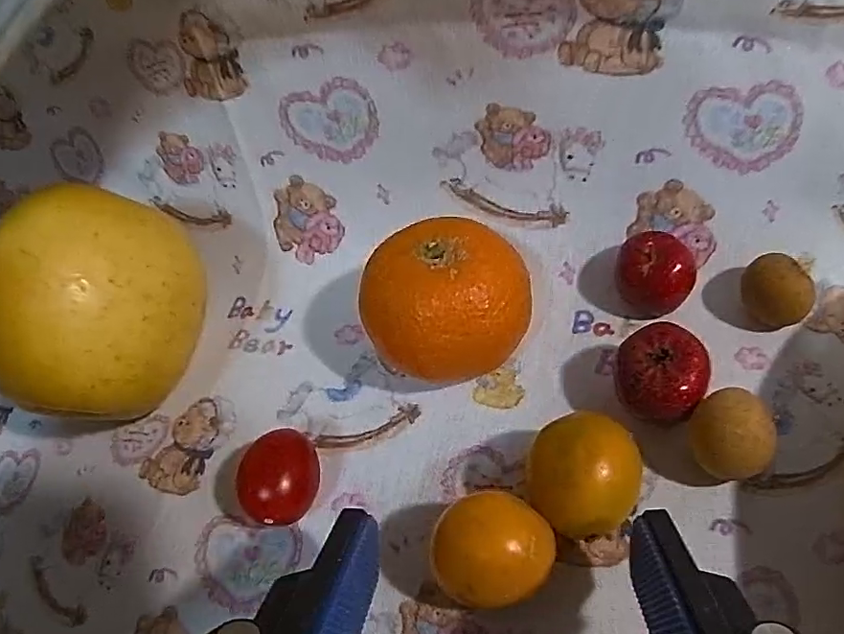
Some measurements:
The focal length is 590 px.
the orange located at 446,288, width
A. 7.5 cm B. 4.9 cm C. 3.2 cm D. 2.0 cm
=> B
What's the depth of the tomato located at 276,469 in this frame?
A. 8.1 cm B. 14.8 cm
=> B
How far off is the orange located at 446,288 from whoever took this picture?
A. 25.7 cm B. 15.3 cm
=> B
